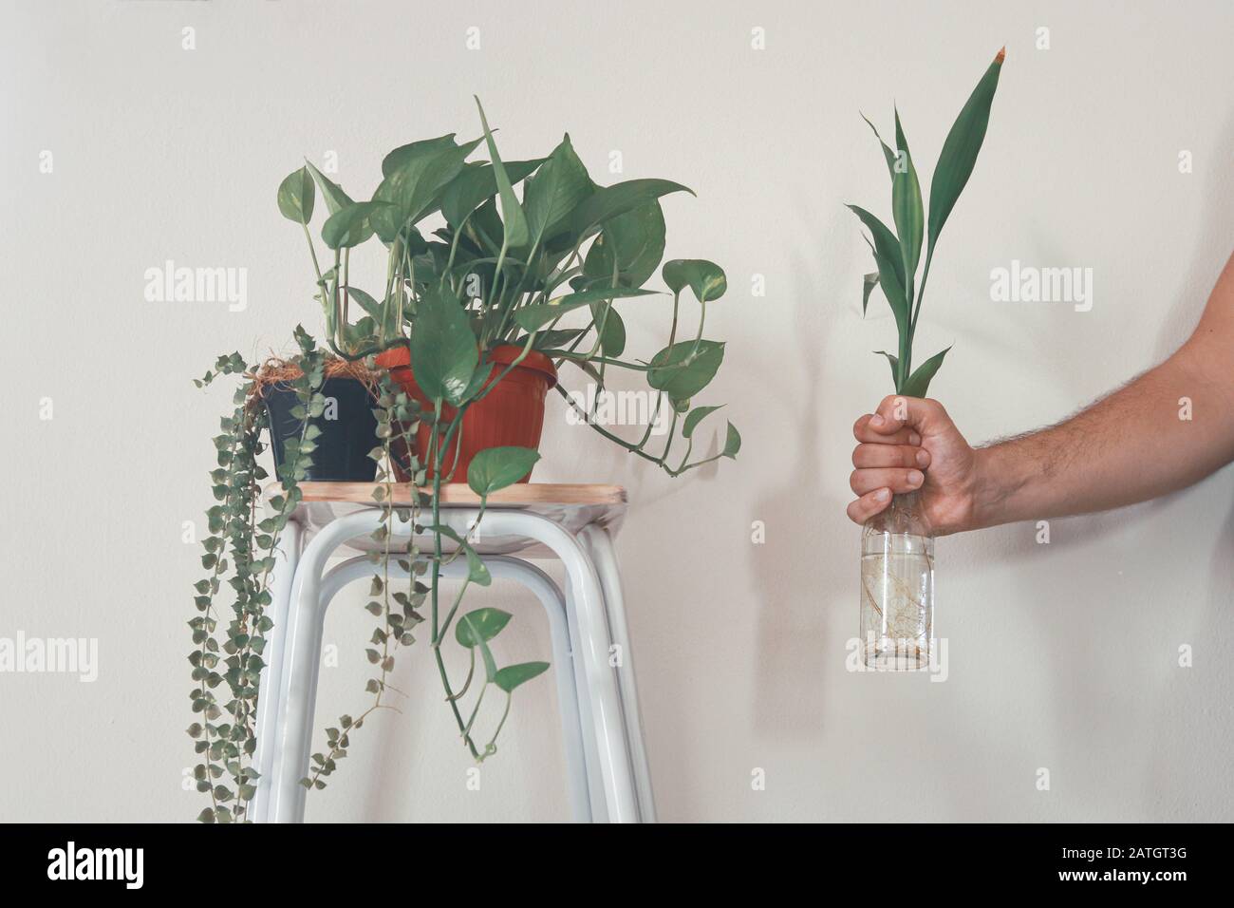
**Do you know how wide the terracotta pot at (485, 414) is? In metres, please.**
0.139 m

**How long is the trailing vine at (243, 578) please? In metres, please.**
0.384 m

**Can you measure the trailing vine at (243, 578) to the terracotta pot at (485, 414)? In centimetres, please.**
22.7 cm

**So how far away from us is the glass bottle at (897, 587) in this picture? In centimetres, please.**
133.8 cm

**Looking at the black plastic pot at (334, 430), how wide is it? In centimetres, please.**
10.3 cm

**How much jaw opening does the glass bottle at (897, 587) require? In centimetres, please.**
5.9 cm

